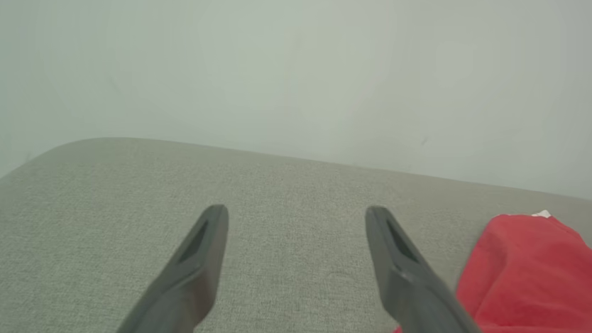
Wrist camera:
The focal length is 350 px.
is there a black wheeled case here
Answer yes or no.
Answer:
no
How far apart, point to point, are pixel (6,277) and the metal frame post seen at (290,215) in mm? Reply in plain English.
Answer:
The camera can't see the metal frame post from here.
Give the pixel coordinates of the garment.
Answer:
(568,319)
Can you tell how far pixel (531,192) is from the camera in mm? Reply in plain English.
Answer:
Roughly 511 mm.
